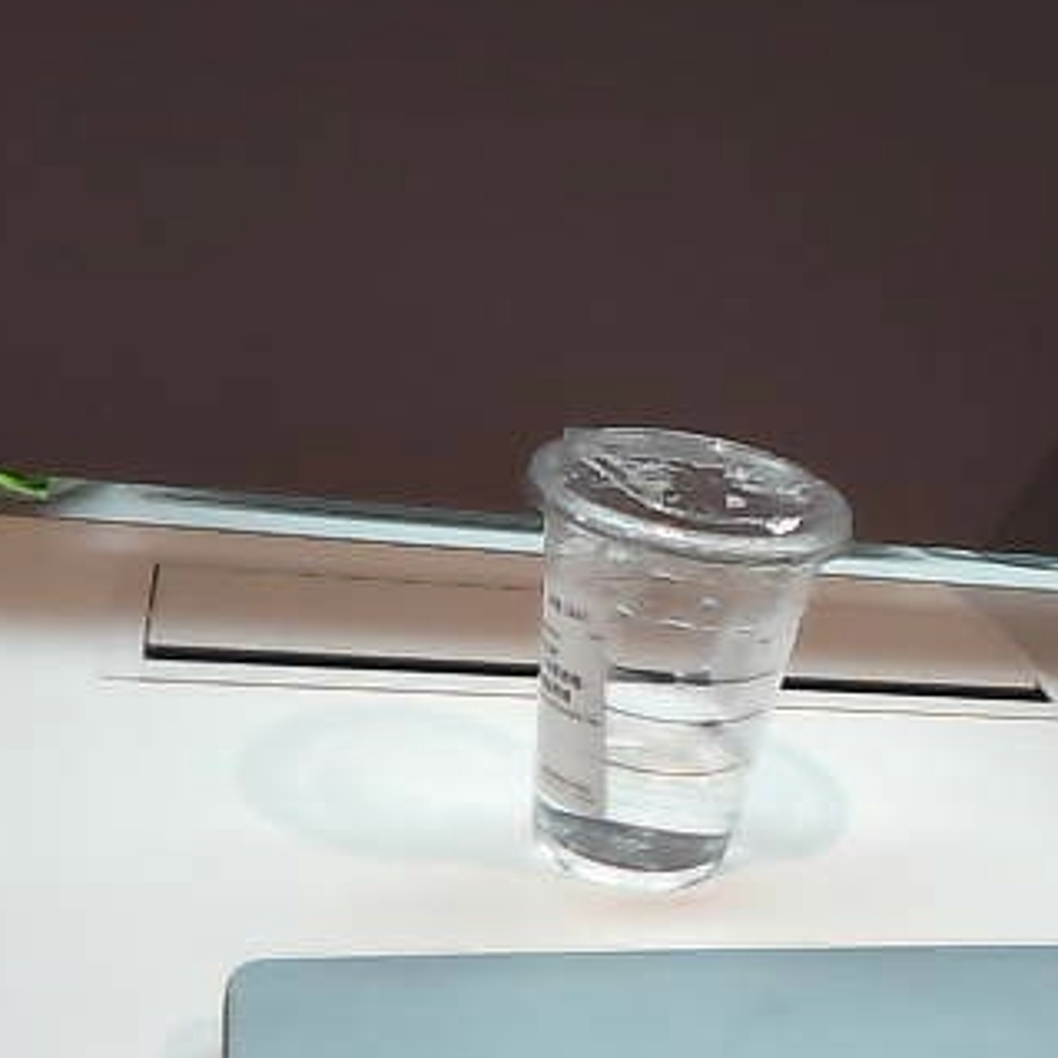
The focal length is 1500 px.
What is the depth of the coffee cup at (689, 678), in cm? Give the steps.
Real size: about 13.6 cm
Opposite edges: (689, 436), (689, 880)
Apparent size = 880 - 436 = 444 px
Depth = focal length * real size / apparent size = 1500 * 13.6 / 444 = 45.9 cm
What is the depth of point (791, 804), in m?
0.529
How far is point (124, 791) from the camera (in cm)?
45.9
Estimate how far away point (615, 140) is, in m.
0.615
